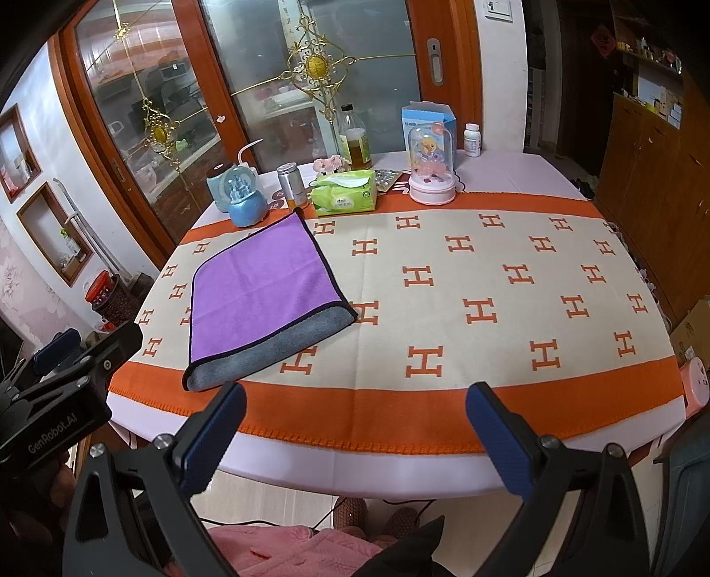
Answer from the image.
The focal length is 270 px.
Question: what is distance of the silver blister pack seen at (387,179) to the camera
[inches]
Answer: Approximately 25.2 inches

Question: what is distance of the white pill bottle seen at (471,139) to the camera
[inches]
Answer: Approximately 25.4 inches

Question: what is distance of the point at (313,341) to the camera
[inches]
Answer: Approximately 15.1 inches

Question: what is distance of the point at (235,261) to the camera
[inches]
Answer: Approximately 21.3 inches

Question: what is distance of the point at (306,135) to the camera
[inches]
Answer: Approximately 31.2 inches

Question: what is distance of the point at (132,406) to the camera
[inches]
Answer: Approximately 14.2 inches

